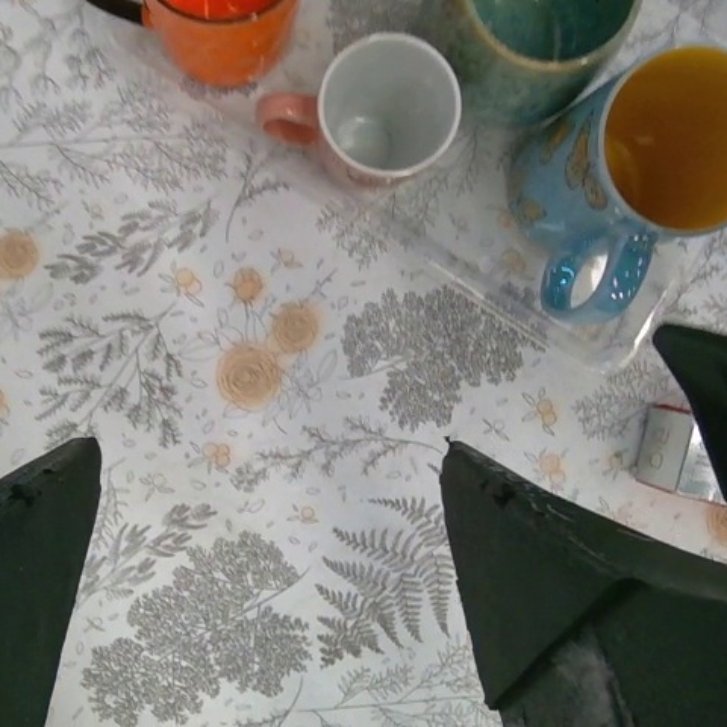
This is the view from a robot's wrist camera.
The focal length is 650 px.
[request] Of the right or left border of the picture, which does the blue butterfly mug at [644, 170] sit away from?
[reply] left
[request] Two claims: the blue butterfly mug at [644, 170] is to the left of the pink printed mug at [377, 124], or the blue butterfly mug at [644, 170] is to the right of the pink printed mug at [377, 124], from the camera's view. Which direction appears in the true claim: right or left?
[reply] right
